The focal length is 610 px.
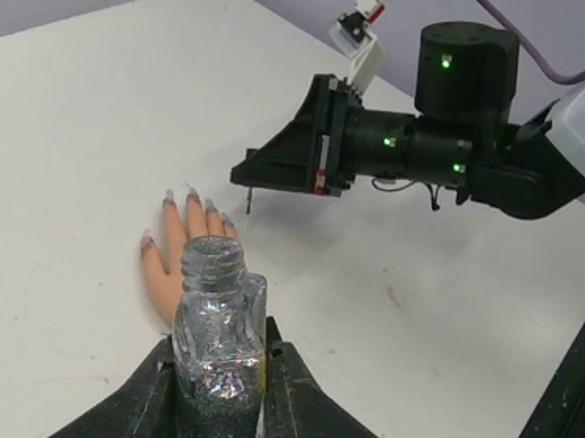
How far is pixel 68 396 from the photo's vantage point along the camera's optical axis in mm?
422

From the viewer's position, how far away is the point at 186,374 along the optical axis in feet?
0.373

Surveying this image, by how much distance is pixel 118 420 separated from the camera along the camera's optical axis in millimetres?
89

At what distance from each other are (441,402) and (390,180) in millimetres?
194

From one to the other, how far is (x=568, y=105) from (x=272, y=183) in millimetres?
240

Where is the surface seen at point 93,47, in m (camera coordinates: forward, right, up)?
(0.763, -0.247, 0.210)

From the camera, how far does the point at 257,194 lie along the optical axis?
0.641 meters

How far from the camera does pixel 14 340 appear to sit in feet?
1.454

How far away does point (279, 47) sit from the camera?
0.883m

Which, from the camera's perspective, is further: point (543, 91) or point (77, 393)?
point (543, 91)

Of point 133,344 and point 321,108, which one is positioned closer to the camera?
point 133,344

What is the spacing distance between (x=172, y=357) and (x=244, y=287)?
2.0 centimetres

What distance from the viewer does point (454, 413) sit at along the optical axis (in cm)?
50.7

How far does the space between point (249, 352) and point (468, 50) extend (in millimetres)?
391

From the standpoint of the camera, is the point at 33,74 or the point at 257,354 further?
the point at 33,74

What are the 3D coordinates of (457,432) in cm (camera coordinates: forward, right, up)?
(49.3, 13.5, -17.5)

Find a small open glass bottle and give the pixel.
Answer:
(216, 366)

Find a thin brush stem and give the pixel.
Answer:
(249, 199)

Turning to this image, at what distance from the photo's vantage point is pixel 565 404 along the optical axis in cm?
55.2
